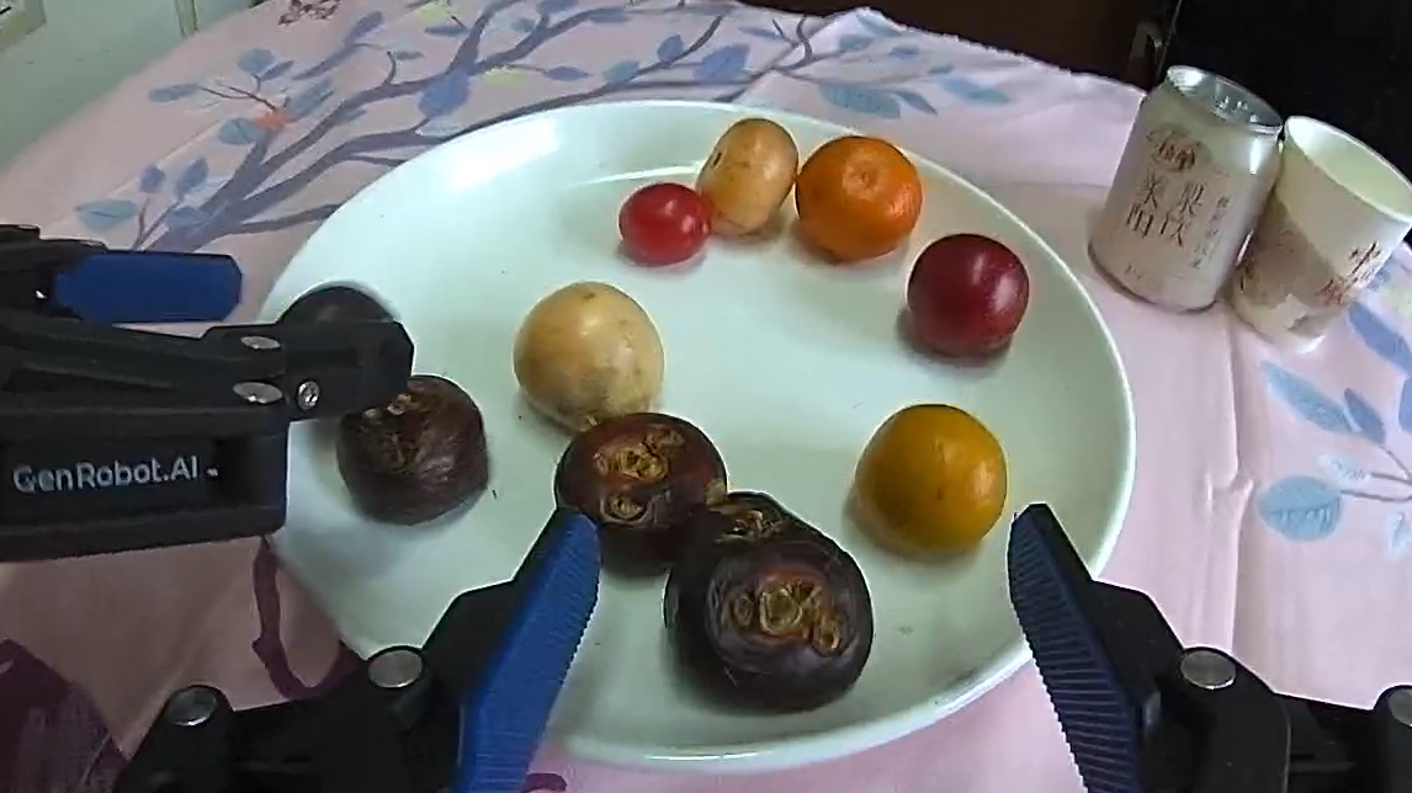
Say the depth of the can. No need to be exact. -> 27 cm
How wide is the dark red fruit from the gripper's point of view? No need to be exact. -> 4 cm
For this image, determine the depth of the table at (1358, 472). No need to be exact. -> 23 cm
Tell me the distance from the viewpoint to the large chestnut. No need to be exact. -> 14 cm
